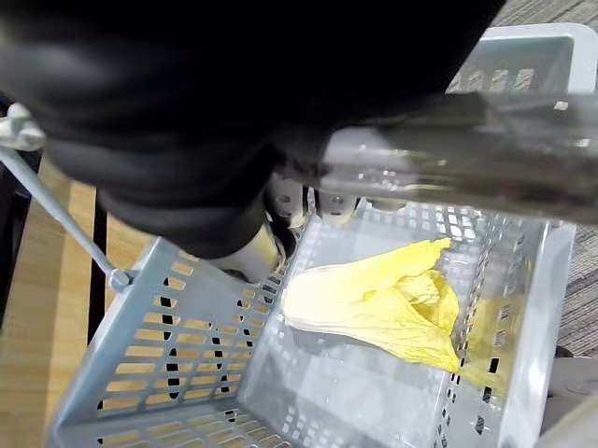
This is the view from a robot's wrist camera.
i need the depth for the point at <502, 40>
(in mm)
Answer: 181mm.
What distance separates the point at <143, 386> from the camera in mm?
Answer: 249mm.
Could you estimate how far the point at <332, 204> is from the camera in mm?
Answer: 98mm.
